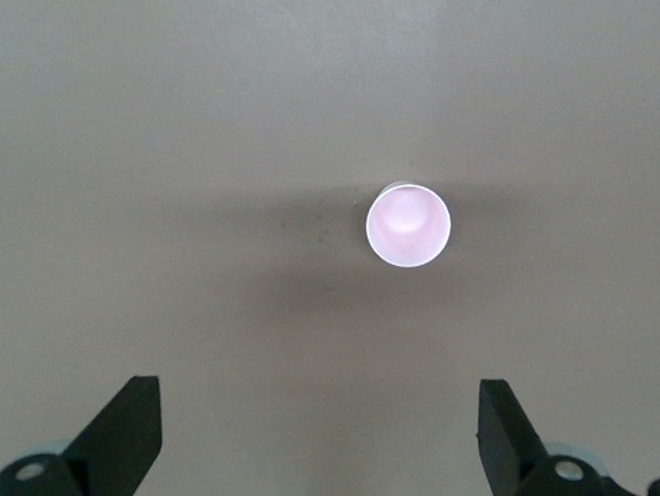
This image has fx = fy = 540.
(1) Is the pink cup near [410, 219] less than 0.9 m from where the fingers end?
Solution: Yep.
